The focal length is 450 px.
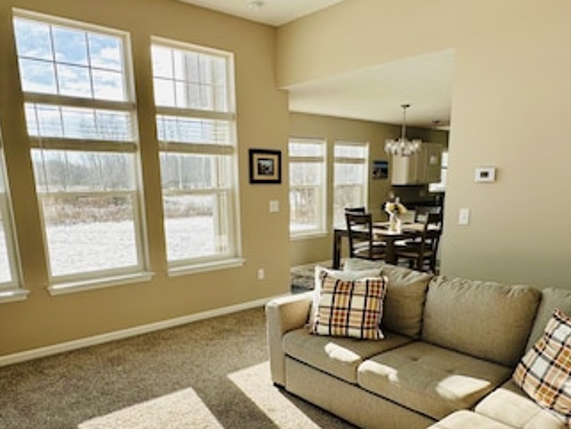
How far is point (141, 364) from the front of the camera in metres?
3.44

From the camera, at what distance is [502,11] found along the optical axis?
3.35 m

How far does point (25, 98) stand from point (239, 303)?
8.83ft

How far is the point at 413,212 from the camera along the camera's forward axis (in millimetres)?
8898

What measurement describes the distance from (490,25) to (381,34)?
0.97m

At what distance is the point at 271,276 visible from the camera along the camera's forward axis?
17.3ft

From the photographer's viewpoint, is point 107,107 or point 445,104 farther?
point 445,104

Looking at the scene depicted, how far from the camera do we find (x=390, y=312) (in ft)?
8.92

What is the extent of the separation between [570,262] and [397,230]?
290cm

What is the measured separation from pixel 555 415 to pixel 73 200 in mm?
3738

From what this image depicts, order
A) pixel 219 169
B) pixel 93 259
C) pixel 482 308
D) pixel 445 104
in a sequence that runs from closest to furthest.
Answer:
1. pixel 482 308
2. pixel 93 259
3. pixel 219 169
4. pixel 445 104

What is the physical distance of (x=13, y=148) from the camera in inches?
142

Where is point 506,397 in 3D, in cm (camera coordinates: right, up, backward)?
(98, -82, -187)

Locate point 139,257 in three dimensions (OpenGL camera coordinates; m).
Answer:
(-1.37, -0.44, -4.29)

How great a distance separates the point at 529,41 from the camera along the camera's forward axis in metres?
3.21

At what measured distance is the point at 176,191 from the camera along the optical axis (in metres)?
4.54

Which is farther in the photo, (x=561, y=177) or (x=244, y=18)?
(x=244, y=18)

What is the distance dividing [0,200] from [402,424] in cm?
331

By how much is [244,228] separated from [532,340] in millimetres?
3325

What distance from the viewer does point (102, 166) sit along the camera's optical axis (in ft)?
13.4

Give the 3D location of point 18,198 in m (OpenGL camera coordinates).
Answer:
(-2.04, 0.08, -3.60)

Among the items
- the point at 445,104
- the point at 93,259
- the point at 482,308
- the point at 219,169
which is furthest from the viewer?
the point at 445,104

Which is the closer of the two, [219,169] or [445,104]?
[219,169]
